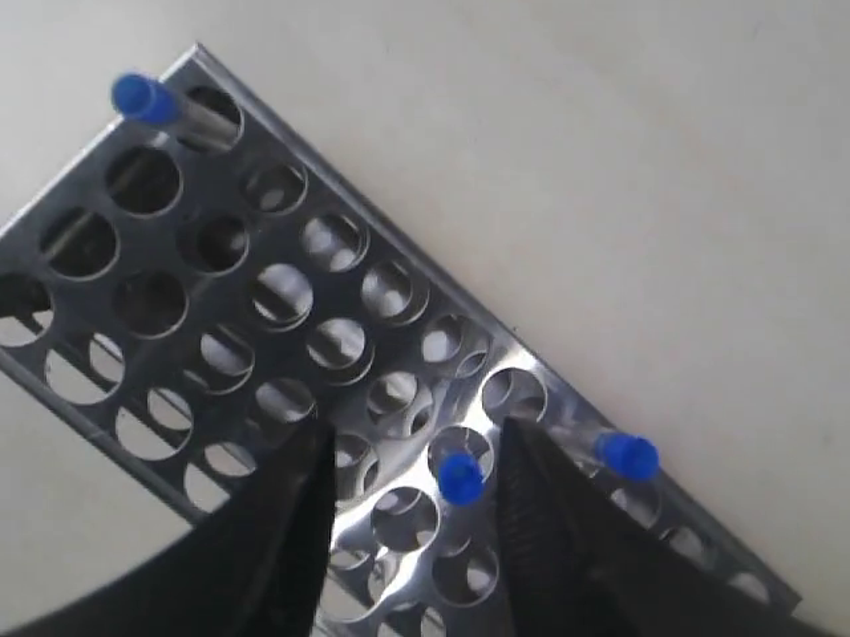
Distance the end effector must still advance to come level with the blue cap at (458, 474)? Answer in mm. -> 50
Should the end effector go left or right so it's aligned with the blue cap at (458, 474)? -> right
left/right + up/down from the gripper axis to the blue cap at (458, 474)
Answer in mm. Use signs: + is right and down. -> (11, 39)
